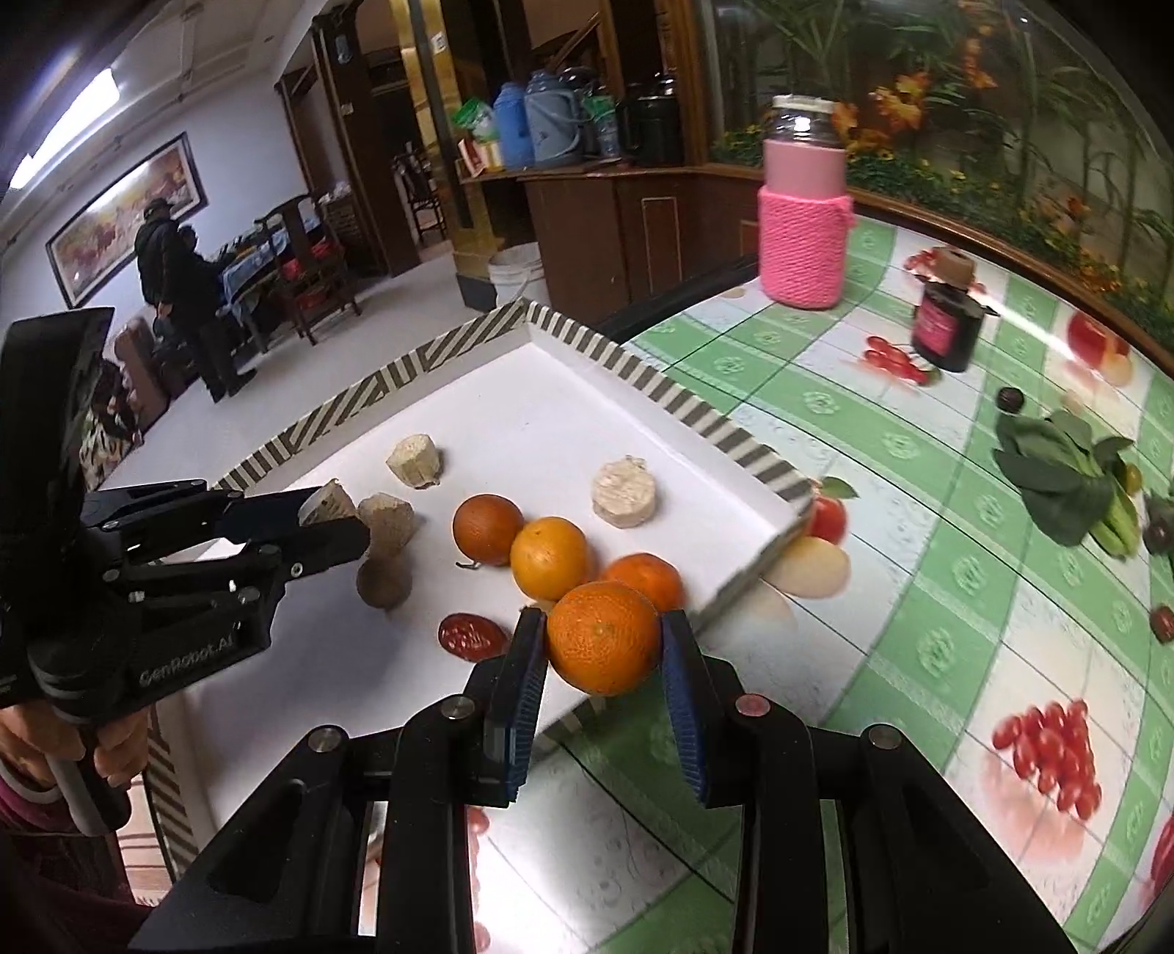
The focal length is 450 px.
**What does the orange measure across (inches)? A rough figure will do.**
about 1 in

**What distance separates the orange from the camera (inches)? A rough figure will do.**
about 4 in

